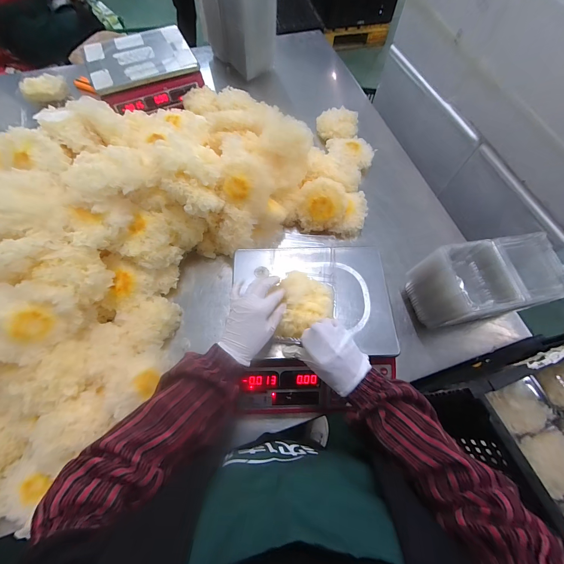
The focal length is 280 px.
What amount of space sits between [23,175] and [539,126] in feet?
3.913

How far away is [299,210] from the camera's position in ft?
2.231

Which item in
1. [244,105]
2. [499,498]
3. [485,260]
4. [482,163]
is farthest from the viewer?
[482,163]

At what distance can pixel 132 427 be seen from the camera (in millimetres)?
336

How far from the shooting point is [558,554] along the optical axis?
26.0 centimetres

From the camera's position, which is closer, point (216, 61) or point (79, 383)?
point (79, 383)

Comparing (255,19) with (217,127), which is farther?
(255,19)

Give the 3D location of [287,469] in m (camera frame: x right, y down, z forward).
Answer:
(0.006, 0.189, 0.278)

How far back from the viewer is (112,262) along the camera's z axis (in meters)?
0.561

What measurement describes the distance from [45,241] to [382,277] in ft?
1.952

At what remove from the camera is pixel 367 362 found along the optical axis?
404mm

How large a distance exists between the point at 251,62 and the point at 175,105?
29.4 centimetres

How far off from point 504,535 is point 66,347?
0.633 m

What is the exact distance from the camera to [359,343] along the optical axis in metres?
0.488

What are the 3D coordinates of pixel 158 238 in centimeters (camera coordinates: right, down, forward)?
(-24.9, -8.8, 55.8)

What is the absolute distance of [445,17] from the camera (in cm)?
88.8

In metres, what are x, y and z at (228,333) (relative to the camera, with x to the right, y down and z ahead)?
(-0.081, 0.078, 0.415)

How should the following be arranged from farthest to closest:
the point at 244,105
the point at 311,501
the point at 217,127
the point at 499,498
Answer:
the point at 244,105
the point at 217,127
the point at 499,498
the point at 311,501

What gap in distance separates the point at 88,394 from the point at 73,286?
188 millimetres

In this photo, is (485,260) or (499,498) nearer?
(499,498)

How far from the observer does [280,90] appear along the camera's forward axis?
102.0 centimetres

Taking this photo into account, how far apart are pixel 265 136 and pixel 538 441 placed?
822mm

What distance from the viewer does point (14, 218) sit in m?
0.433
